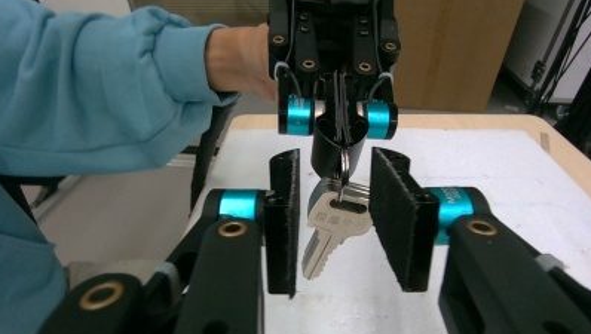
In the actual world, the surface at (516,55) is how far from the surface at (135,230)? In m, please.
2.45
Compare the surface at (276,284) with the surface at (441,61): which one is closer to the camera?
surface at (276,284)
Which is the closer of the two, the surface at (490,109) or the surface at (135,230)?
surface at (135,230)
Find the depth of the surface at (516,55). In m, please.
2.08
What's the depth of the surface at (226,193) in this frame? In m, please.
0.09
